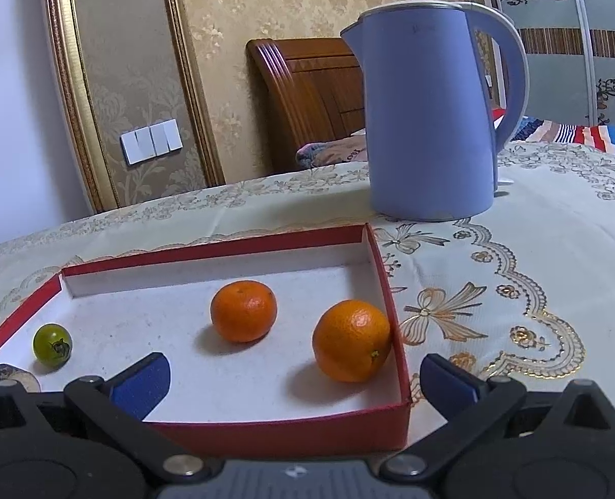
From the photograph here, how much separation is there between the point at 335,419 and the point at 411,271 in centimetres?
17.9

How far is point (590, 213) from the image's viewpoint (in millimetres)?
332

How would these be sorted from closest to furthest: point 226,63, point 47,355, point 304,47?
point 47,355 → point 226,63 → point 304,47

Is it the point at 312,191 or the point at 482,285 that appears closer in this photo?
the point at 482,285

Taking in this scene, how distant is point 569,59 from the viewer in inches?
92.39

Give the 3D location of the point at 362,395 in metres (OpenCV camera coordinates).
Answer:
(0.029, 0.076, 0.188)

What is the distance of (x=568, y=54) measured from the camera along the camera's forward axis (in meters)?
2.331

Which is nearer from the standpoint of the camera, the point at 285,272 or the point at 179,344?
the point at 179,344

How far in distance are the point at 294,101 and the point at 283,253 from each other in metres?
1.021

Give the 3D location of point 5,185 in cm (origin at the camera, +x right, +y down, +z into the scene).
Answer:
(-81.9, -18.6, 78.4)

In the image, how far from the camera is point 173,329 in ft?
0.895

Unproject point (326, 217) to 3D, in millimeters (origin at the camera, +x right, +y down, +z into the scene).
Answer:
(21, -37, 435)

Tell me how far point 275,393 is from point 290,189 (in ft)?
1.341

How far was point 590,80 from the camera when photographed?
2.284 meters

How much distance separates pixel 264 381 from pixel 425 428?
95 mm

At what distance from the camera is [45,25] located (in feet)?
2.298

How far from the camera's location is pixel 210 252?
0.324 metres

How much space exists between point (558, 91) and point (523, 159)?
299.3 cm

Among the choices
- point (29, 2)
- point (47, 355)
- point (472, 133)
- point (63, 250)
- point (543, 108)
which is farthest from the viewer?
point (543, 108)

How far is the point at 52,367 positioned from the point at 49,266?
0.298m

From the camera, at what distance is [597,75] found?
2.215m

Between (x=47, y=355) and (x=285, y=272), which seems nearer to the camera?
(x=47, y=355)

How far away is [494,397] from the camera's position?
76 mm
